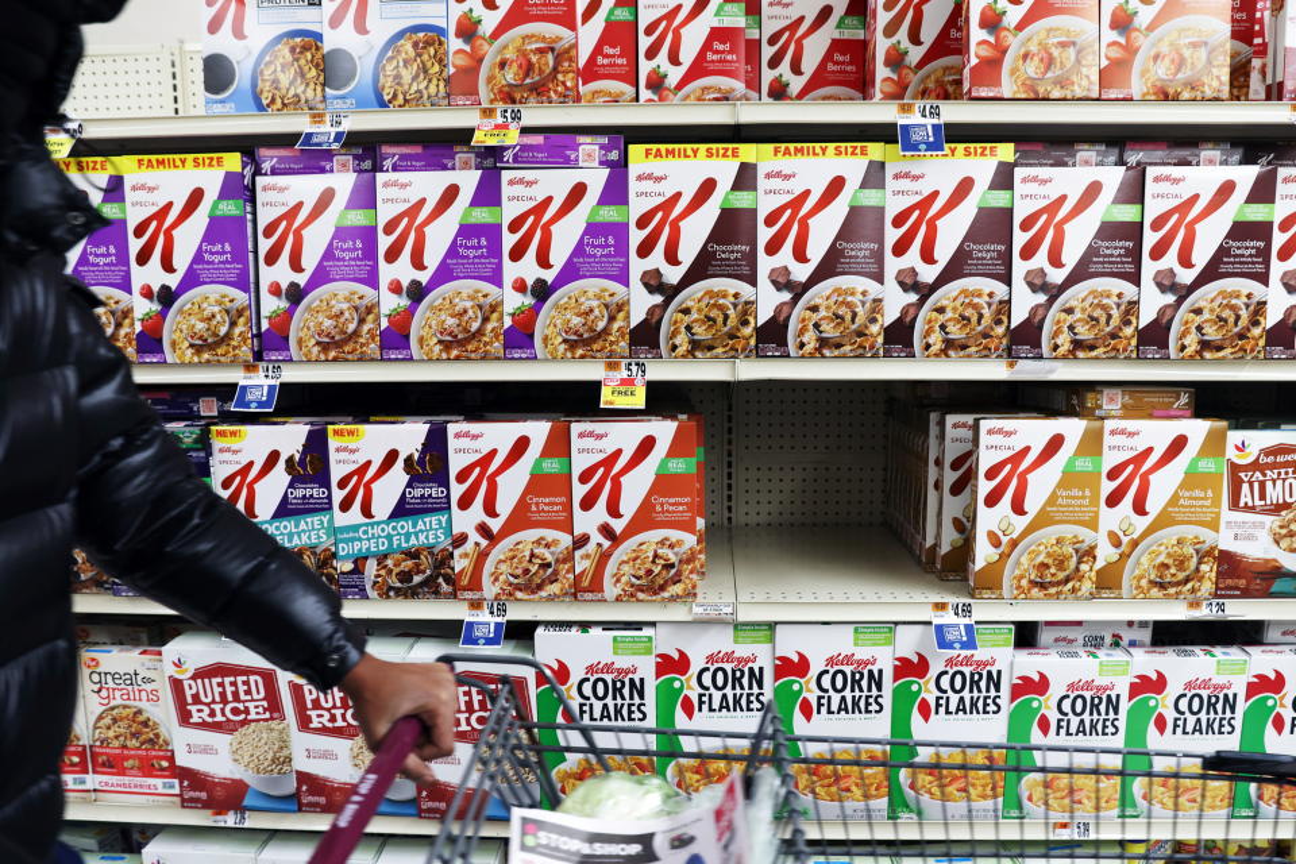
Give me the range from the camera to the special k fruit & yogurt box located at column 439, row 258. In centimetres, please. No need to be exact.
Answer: That's 152 centimetres.
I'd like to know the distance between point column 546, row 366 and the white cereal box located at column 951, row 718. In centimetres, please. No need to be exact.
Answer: Roughly 81 centimetres.
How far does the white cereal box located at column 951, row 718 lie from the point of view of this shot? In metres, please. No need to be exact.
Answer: Close to 1.55 metres.
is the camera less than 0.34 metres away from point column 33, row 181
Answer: No
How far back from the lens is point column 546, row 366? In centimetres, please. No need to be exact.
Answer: Looks like 152 centimetres.
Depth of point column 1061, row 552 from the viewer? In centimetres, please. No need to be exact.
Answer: It's 152 centimetres away.
